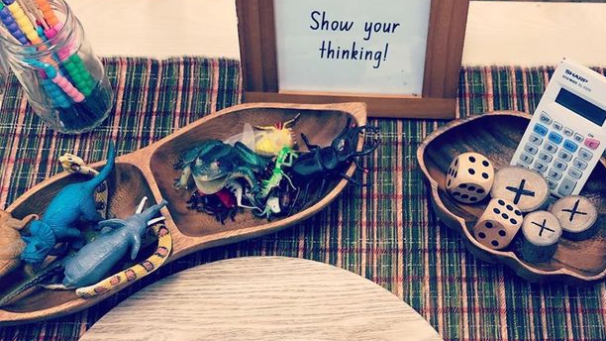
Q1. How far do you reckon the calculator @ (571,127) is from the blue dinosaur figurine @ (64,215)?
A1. 17.2 inches

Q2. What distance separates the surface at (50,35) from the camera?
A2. 42.2 inches

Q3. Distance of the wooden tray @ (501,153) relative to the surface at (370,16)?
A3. 6.8 inches

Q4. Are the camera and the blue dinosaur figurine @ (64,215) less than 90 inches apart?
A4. yep

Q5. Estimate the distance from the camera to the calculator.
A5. 40.8 inches

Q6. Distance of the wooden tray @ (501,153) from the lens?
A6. 44.4 inches

